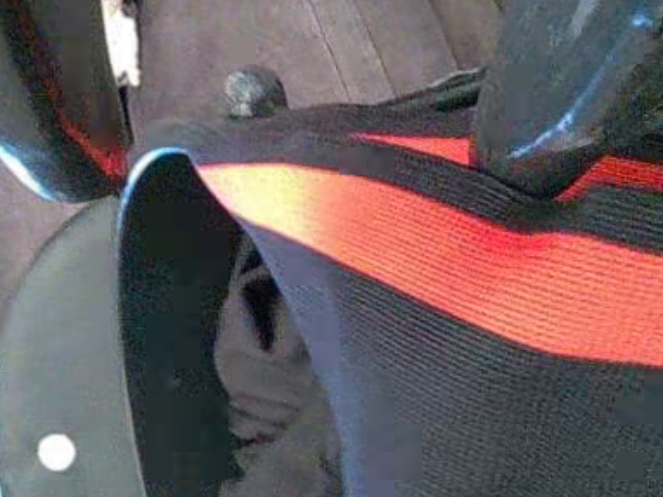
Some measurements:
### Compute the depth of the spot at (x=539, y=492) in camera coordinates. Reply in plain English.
The spot at (x=539, y=492) sits 10.3 cm from the camera.

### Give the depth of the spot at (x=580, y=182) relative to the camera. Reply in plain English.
The camera is separated from the spot at (x=580, y=182) by 8.8 cm.

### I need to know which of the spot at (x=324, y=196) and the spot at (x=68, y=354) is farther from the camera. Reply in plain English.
Between the spot at (x=324, y=196) and the spot at (x=68, y=354), the one lying at greater depth is the spot at (x=68, y=354).

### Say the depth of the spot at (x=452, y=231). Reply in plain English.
The spot at (x=452, y=231) has a depth from the camera of 9.7 cm.

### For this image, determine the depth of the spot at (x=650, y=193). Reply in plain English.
As far as I can tell, the spot at (x=650, y=193) is 8.4 cm from the camera.

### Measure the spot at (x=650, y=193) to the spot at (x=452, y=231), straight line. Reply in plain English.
The straight-line distance between the spot at (x=650, y=193) and the spot at (x=452, y=231) is 2.5 cm.

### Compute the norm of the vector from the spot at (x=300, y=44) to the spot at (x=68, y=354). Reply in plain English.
Going straight from the spot at (x=300, y=44) to the spot at (x=68, y=354) covers 34.6 cm.

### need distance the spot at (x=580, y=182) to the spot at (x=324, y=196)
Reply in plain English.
The Euclidean distance from the spot at (x=580, y=182) to the spot at (x=324, y=196) measures 4.0 cm.

